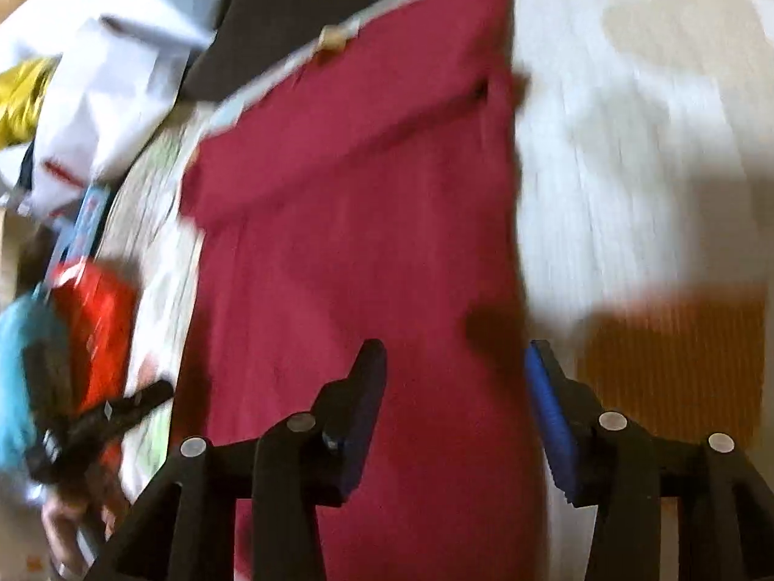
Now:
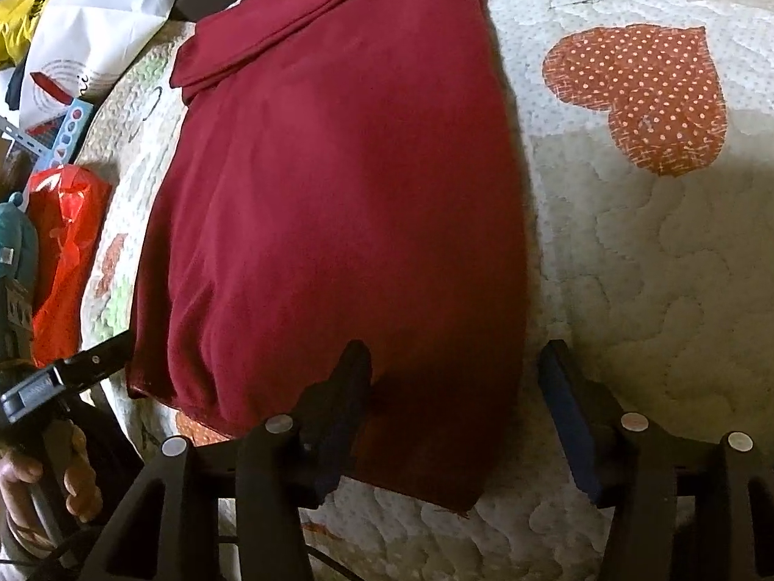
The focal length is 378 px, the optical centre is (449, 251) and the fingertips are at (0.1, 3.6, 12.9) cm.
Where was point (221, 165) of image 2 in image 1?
[245, 354]
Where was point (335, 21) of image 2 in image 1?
[344, 195]
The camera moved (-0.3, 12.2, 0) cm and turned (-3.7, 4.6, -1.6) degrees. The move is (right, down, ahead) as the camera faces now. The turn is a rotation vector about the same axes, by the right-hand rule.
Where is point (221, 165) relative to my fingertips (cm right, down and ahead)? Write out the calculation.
In image 1: (245, 354)
Lens distortion: too large to triangulate
Depth ≈ 23.5 cm
Right of the camera ≈ -16.7 cm
Down from the camera ≈ -6.3 cm
Offset = (right, down, depth) − fingertips = (-16.7, -6.3, 23.5) − (0.1, 3.6, 12.9) = (-16.8, -9.9, 10.6) cm
Between the fingers? no
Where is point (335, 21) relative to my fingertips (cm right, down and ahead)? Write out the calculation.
In image 1: (344, 195)
Lens distortion: too large to triangulate
Depth ≈ 23.1 cm
Right of the camera ≈ -8.3 cm
Down from the camera ≈ -17.0 cm
Offset = (right, down, depth) − fingertips = (-8.3, -17.0, 23.1) − (0.1, 3.6, 12.9) = (-8.4, -20.6, 10.2) cm
Between the fingers? no
